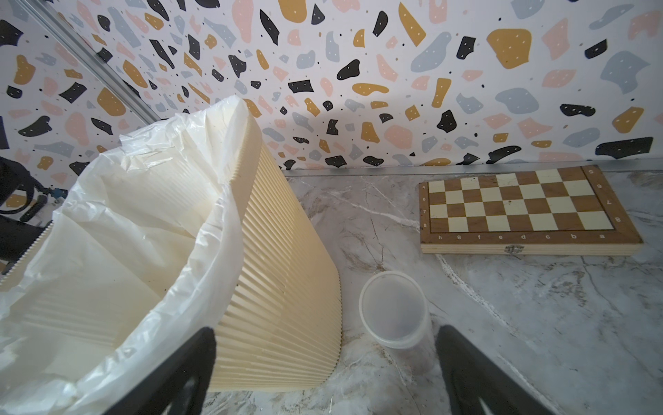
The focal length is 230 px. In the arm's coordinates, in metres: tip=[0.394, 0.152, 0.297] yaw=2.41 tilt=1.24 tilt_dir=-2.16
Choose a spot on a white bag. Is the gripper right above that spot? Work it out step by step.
White bag: at (134, 268)
Going straight down, the gripper lands at: (411, 404)
Gap right in the image ≈ -0.284 m
Gap up in the image ≈ 0.114 m
Image right, in the arm's axes = (cos(yaw), sin(yaw)) = (cos(2.41), sin(2.41)) = (-0.744, 0.668)
Image up, in the arm's axes = (-sin(yaw), cos(yaw)) = (-0.668, -0.744)
Move = gap right * image right + gap up * image up = -0.284 * (-0.744, 0.668) + 0.114 * (-0.668, -0.744) = (0.135, -0.275) m
New position = tip + move = (0.394, 0.152) + (0.135, -0.275) = (0.529, -0.123) m
Distance to move = sqrt(0.135^2 + (-0.275)^2) = 0.306 m
Lined up (within 0.02 m)? 0.306 >= 0.02, so no
